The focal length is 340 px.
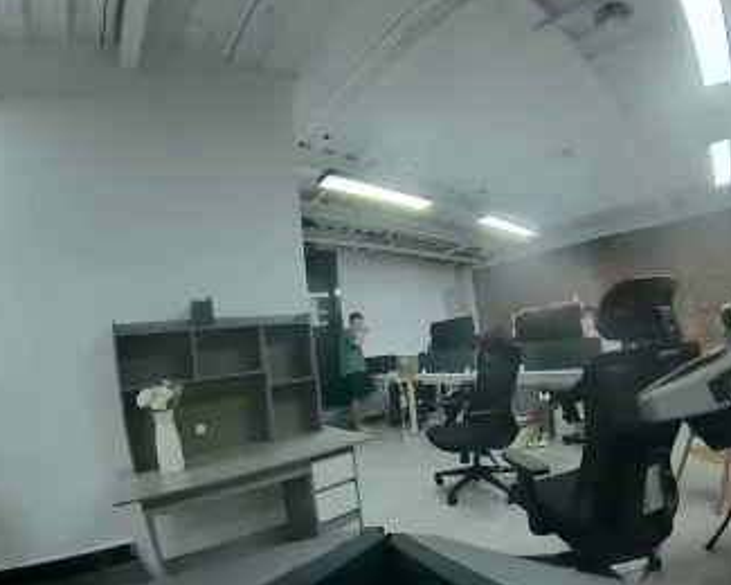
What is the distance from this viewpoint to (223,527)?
1246 millimetres

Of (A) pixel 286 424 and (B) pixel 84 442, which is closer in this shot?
(B) pixel 84 442

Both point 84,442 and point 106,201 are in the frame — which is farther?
point 106,201

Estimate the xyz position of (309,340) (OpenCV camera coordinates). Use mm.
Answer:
(-289, 242, 1712)

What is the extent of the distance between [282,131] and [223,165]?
461 mm

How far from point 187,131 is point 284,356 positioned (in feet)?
4.256

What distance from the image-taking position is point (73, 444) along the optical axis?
106.2 cm

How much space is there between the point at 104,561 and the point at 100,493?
1.019ft

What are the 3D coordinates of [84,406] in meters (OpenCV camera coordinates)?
(-1.180, 0.410, 1.132)

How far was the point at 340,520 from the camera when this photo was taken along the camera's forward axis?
1.232m

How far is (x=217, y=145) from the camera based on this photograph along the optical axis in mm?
1757

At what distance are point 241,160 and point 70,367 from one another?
132.3 centimetres

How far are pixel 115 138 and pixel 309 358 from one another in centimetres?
147.4

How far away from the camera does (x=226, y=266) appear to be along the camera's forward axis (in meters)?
1.648

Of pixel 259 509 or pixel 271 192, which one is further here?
pixel 271 192

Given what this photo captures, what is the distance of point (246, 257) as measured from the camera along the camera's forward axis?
1.721 meters

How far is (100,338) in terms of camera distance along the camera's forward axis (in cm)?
124.3

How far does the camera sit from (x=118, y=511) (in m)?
1.072

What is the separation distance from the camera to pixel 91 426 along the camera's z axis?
3.695 feet

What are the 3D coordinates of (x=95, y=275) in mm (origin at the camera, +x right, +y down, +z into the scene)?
(-1166, -124, 1289)

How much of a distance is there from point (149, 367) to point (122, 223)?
26.42 inches
